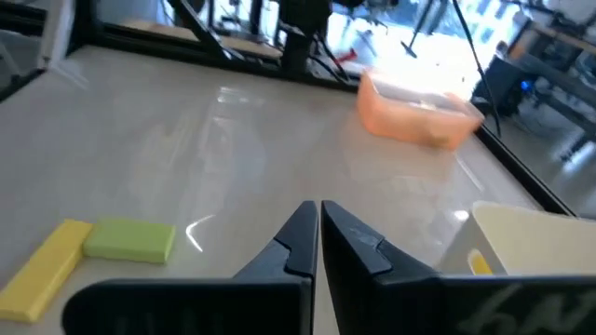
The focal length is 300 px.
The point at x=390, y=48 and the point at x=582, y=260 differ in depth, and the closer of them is the point at x=582, y=260.
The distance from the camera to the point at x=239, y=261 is 26.1 cm.
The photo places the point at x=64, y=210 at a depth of 26.0 cm.
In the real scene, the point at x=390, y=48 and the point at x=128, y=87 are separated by 382.6 cm, point to point.
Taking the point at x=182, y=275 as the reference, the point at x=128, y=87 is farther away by 19.8 cm.
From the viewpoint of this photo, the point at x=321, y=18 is 51.1 cm away.
